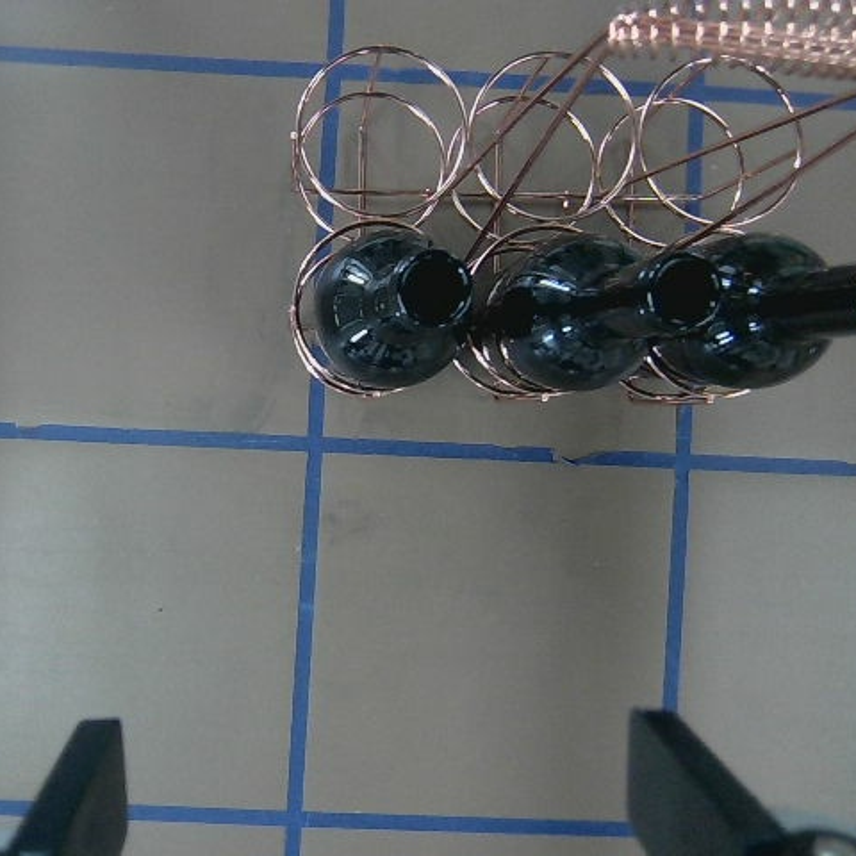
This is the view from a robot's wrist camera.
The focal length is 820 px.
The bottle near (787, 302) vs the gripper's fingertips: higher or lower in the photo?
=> Higher
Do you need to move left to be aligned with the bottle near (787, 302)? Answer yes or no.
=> No
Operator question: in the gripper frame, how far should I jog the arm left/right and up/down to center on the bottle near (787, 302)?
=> Right by 184 mm, then up by 93 mm
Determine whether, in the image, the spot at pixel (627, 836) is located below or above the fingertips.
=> Below
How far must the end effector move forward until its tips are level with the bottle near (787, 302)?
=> 187 mm
